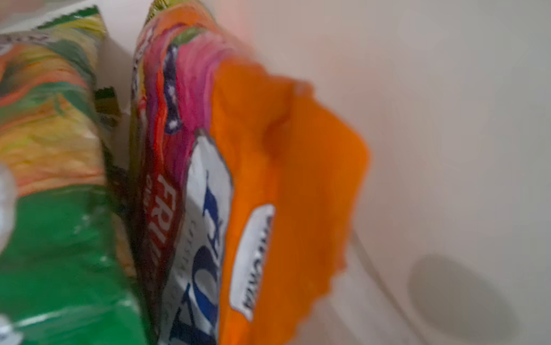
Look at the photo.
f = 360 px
The range from the camera to the surface at (x=181, y=292) is 112 mm.
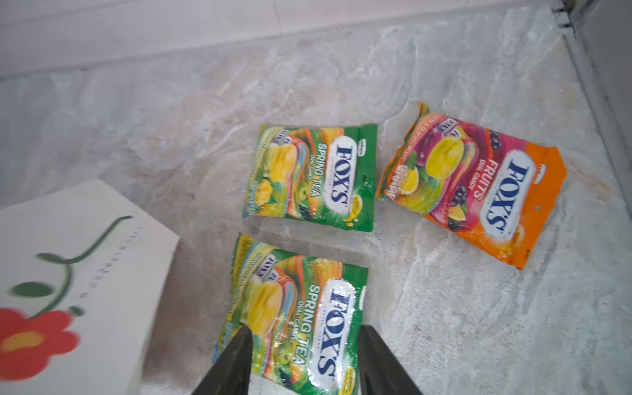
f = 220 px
The range from the camera to the surface at (x=141, y=62) is 437 mm.
